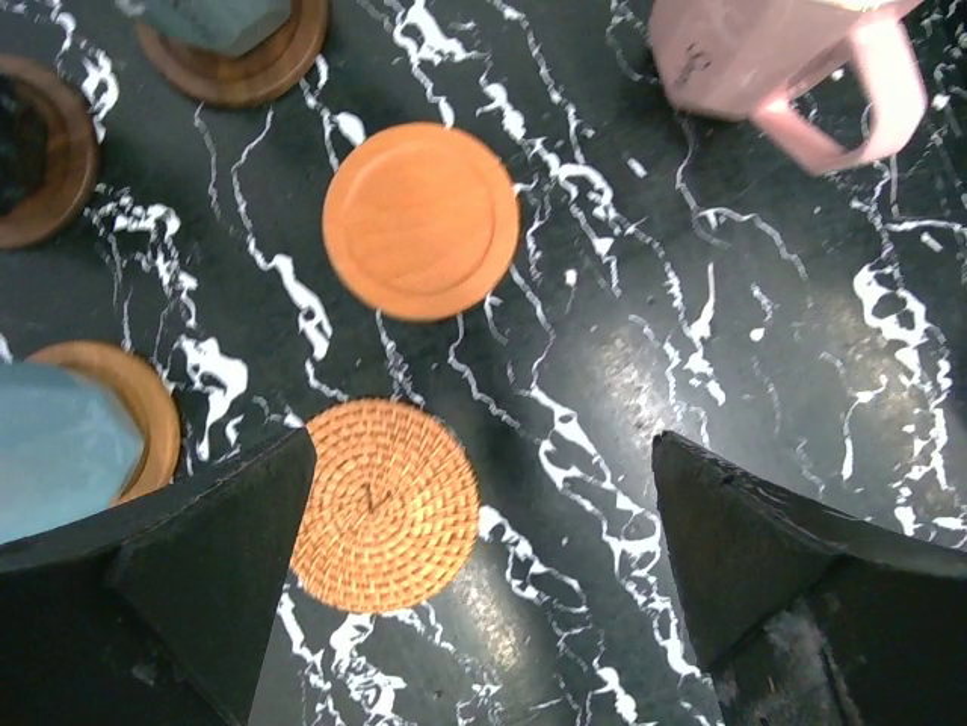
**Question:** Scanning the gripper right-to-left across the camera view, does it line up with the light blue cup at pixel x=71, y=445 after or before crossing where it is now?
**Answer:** after

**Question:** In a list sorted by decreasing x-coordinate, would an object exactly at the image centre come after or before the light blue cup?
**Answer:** before

